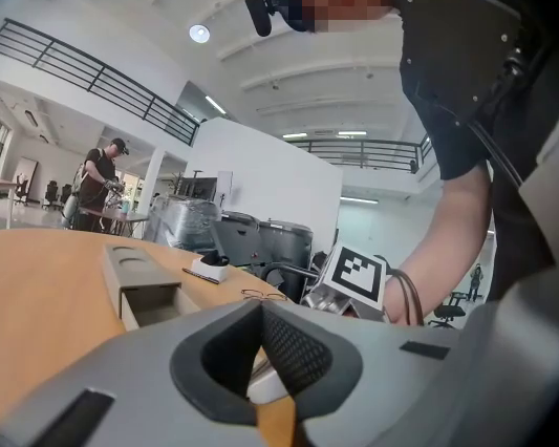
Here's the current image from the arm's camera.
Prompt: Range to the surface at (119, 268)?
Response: 0.2 m

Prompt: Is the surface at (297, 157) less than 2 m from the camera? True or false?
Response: false

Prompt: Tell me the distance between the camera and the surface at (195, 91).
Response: 4.8 m

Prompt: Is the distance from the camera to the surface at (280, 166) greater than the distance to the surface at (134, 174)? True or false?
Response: false

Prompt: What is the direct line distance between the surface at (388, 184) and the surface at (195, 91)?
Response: 7.7 m

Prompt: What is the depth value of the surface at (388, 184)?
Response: 3.6 m

